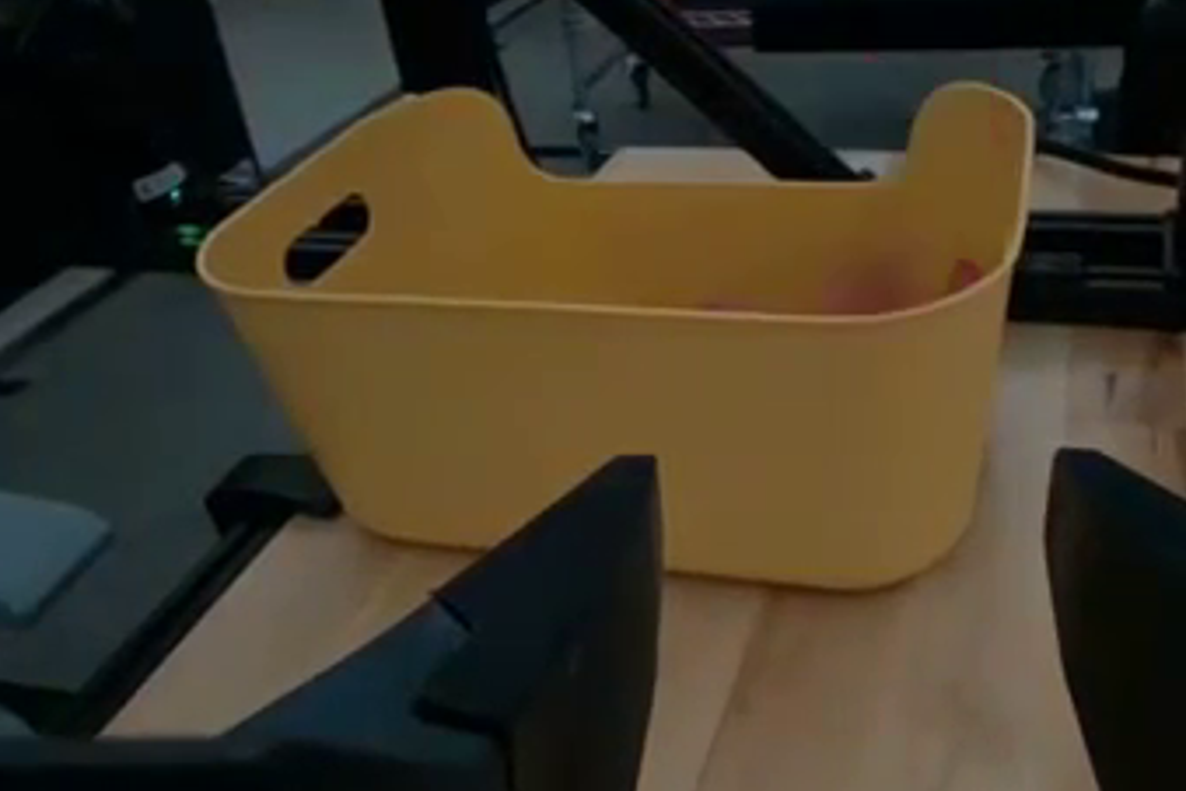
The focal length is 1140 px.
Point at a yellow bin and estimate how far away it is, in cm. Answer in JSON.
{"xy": [551, 323], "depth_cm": 32.8}
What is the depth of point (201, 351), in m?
2.210
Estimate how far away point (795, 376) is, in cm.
31.7
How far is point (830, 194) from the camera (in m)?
0.480
